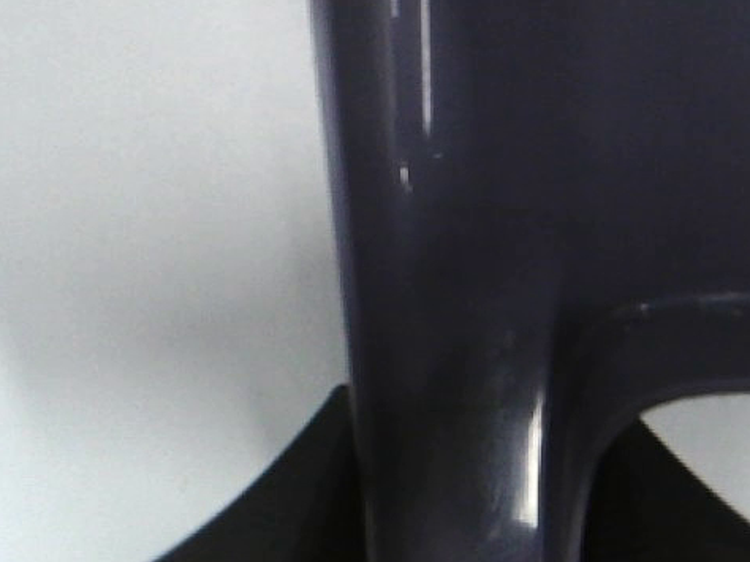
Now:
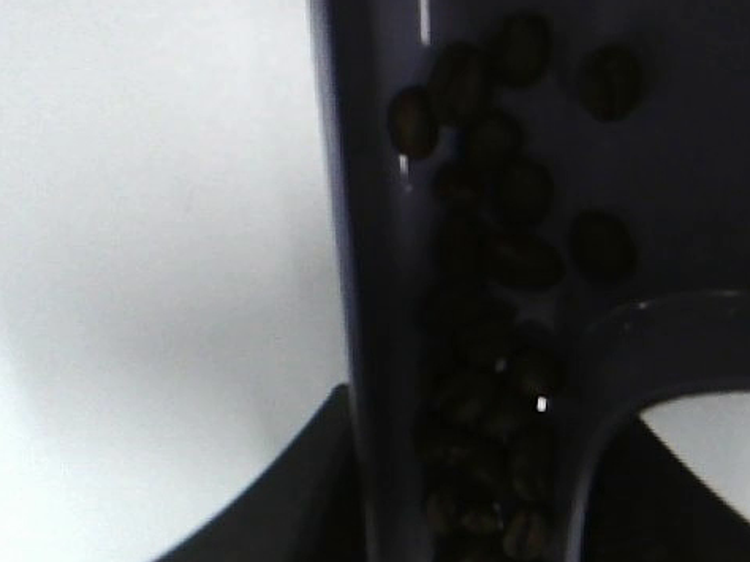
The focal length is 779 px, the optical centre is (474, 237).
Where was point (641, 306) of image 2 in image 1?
moved
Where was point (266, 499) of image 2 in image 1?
on the gripper
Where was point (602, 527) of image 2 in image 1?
on the gripper
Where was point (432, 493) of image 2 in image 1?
moved
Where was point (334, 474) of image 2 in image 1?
on the gripper
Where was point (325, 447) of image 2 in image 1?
on the gripper
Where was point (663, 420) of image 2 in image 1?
out of view
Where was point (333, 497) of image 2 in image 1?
on the gripper
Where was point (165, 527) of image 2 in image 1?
out of view
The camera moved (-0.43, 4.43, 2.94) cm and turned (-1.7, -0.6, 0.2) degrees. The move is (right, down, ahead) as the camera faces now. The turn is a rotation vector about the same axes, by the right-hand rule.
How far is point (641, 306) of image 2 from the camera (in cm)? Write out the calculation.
Match in image 1: it moved, so can't triangulate
Depth: about 11.9 cm
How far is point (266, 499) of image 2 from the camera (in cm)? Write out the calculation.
Match in image 1: it moves with the camera, so can't triangulate
Depth: about 8.4 cm
